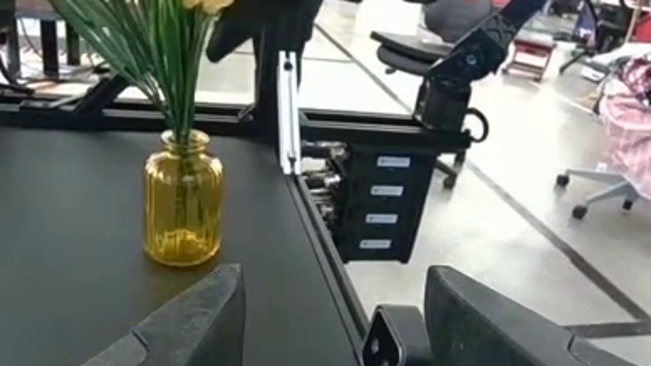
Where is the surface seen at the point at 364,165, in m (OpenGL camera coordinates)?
(0.051, 0.023, -0.734)

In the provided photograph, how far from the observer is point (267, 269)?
1.414 feet

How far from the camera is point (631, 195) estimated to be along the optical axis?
302.8 cm

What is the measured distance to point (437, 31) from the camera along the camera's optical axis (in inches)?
124.08

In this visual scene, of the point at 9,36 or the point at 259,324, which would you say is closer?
the point at 259,324

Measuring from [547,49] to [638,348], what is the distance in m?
4.056

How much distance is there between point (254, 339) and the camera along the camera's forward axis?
35.6 cm

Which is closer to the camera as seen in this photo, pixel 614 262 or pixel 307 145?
pixel 307 145

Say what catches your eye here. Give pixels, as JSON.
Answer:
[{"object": "yellow glass vase", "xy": [185, 198]}]

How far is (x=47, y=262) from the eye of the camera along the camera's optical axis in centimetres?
39.2

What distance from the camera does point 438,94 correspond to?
0.739m

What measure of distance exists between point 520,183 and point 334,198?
259.3cm

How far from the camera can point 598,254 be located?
2.500m

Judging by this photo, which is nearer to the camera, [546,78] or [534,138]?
[534,138]

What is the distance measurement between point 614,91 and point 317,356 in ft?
9.248

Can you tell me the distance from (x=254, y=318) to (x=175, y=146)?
135 millimetres

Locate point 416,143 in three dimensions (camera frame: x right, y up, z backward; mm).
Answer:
(122, 53, -747)

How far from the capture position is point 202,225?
1.348 ft
